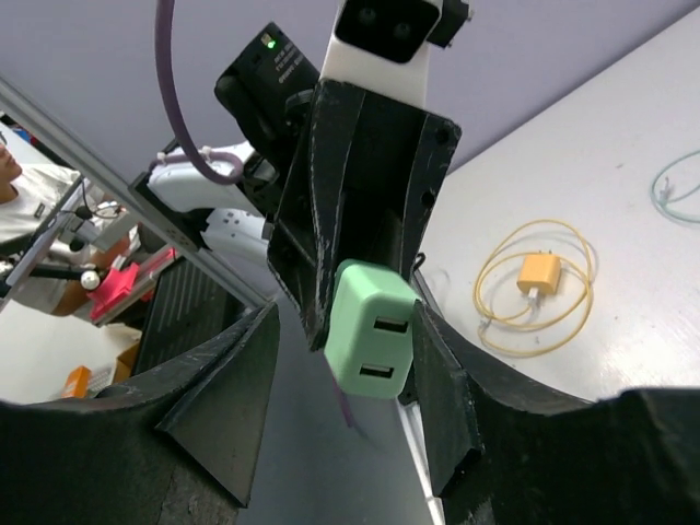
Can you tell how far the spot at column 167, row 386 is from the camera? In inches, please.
3.0 inches
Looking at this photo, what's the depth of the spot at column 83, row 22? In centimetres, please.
52.9 centimetres
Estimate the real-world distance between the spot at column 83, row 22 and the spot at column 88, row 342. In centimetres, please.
119.6 centimetres
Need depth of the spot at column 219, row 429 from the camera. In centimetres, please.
8.9 centimetres
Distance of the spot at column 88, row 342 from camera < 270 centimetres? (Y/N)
Y
